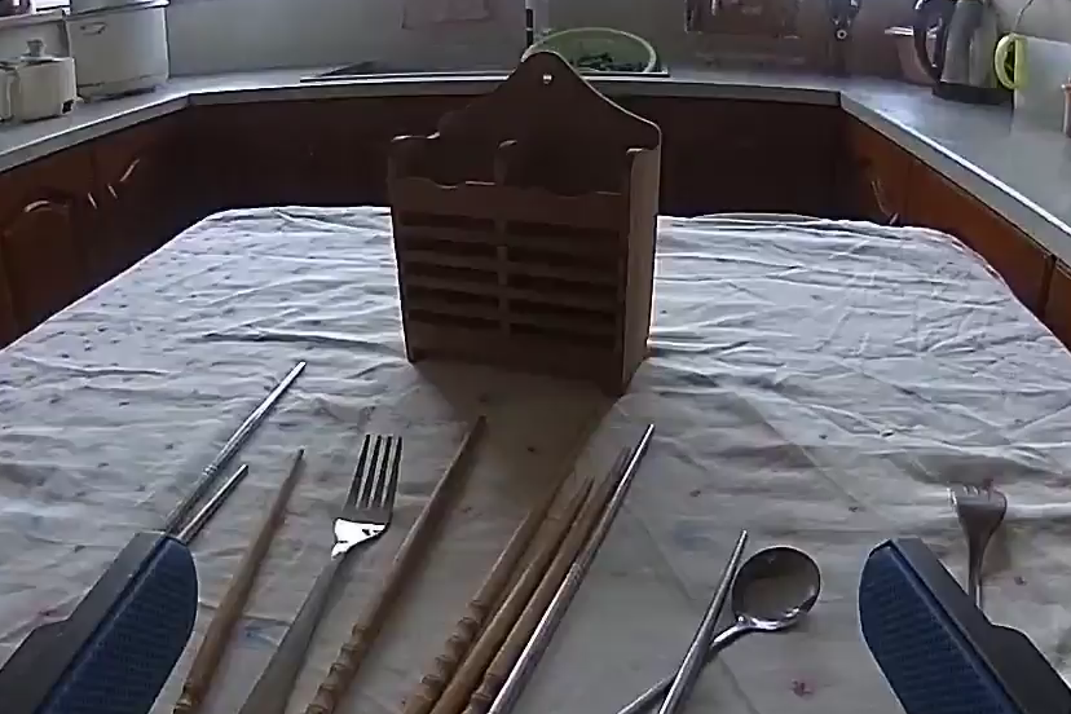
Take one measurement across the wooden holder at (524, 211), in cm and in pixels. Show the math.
Actual size ~ 19.2 cm
Edges: (512, 368), (531, 53)
Apparent size = sqrt((531 - 512)**2 + (368 - 53)**2) = 316 px
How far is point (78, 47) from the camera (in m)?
1.661
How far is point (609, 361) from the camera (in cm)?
45.0
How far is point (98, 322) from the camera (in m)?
0.556
